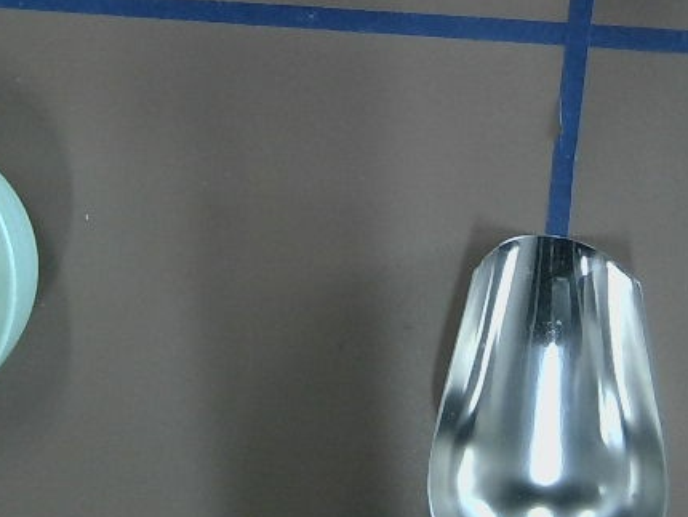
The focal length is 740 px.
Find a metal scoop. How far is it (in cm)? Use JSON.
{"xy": [548, 466], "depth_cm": 31.3}
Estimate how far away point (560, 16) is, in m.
0.323
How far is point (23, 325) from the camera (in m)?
0.335
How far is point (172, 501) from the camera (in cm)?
36.0
